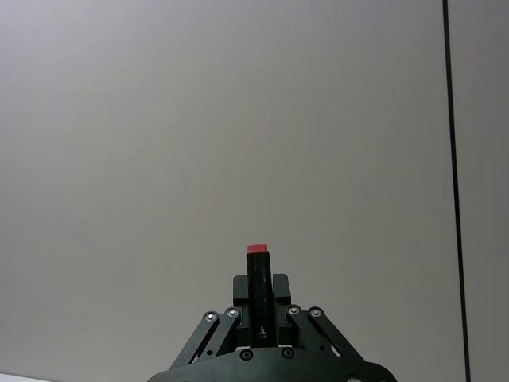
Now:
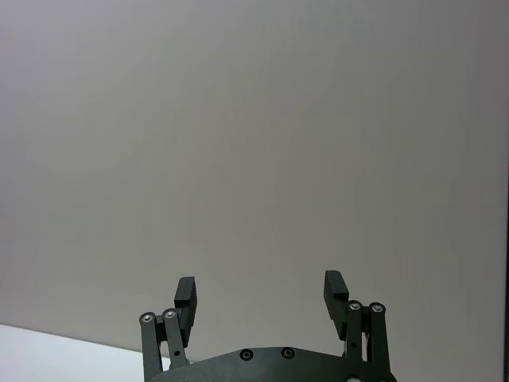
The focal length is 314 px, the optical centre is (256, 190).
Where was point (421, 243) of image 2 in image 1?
[386, 285]
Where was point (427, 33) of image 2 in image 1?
[377, 107]
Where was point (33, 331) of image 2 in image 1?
out of view
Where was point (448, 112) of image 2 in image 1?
[400, 174]
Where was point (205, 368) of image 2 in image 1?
on the gripper
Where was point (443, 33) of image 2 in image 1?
[390, 108]
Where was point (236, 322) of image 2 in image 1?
hidden
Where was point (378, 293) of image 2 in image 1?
[353, 331]
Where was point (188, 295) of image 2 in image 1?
on the gripper
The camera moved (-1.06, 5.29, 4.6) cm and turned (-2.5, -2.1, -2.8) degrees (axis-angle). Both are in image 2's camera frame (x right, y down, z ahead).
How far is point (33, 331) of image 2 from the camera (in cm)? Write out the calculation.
In image 1: out of view, so can't triangulate
Depth by eye ≈ 51.4 cm
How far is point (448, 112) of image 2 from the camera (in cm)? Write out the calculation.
In image 1: (400, 174)
Lens distortion: small
Without the rotation = (400, 174) rotated by (2.5, 2.1, 2.8) degrees = (416, 167)
Disparity in y = 167 - 112 = 55 px
Pixels from centre = 167 - 190 = -23 px
Depth = (focal length * move down - pixels from centre * move ahead) / disparity = (314 * 5.29 - (-23) * 4.6) / 55 = (1661.06 - (-105.8)) / 55 = 1766.86 / 55 = 32.1 cm
